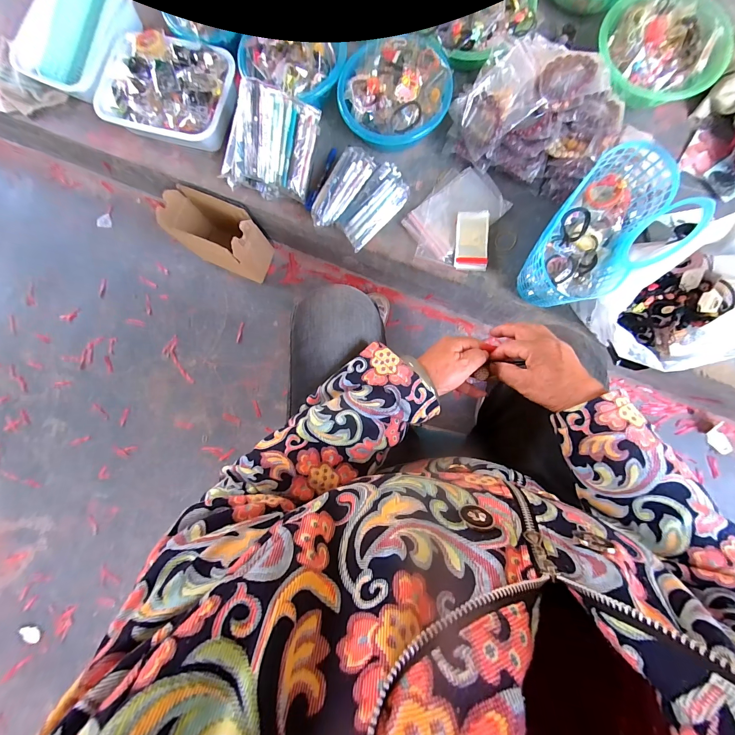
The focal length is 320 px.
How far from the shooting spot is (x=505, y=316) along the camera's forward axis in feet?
2.420

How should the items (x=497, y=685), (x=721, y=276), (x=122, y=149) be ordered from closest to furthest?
(x=497, y=685)
(x=721, y=276)
(x=122, y=149)

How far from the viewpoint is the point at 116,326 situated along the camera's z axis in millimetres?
901

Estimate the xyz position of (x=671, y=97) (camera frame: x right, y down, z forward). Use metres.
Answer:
(0.606, -0.539, 0.631)

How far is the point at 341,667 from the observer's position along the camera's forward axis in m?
0.150

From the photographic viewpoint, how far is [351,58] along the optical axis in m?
0.645

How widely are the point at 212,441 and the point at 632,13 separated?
1321 mm

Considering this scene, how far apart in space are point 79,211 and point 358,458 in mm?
1187

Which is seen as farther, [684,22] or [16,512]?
[16,512]

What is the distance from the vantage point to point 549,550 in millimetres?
210

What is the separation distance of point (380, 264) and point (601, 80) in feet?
1.599

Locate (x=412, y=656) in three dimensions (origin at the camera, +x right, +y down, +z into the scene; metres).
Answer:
(0.018, 0.117, 0.128)

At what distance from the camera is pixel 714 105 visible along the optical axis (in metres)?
0.652

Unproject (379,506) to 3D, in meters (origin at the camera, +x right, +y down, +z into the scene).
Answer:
(0.009, 0.101, 0.230)

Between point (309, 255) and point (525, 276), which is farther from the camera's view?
point (309, 255)

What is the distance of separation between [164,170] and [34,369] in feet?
2.237

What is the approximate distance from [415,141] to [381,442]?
648mm

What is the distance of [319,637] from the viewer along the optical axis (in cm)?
16.4

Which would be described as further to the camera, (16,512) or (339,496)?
(16,512)

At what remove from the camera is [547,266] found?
22.00 inches

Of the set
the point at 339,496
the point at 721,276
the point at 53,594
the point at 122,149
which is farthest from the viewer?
the point at 53,594

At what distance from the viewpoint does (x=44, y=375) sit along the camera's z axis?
89.7 cm

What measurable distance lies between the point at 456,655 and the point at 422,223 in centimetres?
69.0
